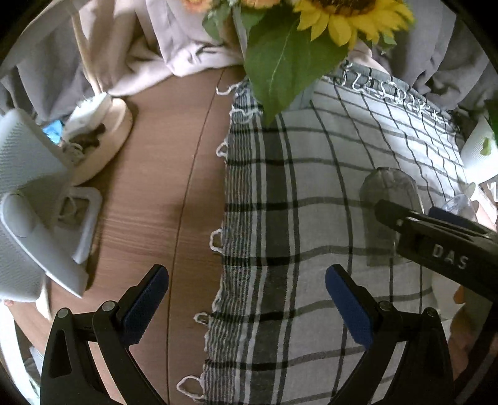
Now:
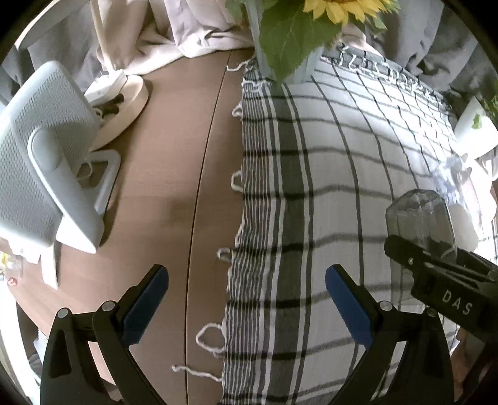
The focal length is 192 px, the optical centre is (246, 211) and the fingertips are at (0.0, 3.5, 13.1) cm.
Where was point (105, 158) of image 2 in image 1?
[86, 196]
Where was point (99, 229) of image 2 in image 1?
[82, 278]
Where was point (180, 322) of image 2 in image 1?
[162, 362]
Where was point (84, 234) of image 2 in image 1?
[67, 285]
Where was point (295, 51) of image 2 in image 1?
[287, 83]
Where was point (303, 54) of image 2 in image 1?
[296, 88]
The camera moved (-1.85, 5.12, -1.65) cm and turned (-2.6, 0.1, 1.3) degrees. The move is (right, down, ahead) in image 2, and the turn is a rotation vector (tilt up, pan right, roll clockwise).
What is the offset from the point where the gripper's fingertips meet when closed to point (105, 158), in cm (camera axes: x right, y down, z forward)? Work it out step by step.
Same point in image 1: (86, 196)
Lens distortion: too large to triangulate
Depth by eye ≈ 21.1 cm
Right of the camera ≈ -20.2 cm
Down from the camera ≈ -7.6 cm
Offset = (right, down, depth) − fingertips = (-20.2, -7.6, 21.1) − (0.0, 3.5, 13.1) = (-20.2, -11.1, 8.0) cm
Is that point where the fingertips would close? no
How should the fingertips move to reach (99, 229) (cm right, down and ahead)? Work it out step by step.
Same point in image 1: (82, 278)
Lens distortion: too large to triangulate
Depth by eye ≈ 16.2 cm
Right of the camera ≈ -15.9 cm
Down from the camera ≈ 1.9 cm
Offset = (right, down, depth) − fingertips = (-15.9, 1.9, 16.2) − (0.0, 3.5, 13.1) = (-15.9, -1.6, 3.1) cm
Is that point where the fingertips would close? no
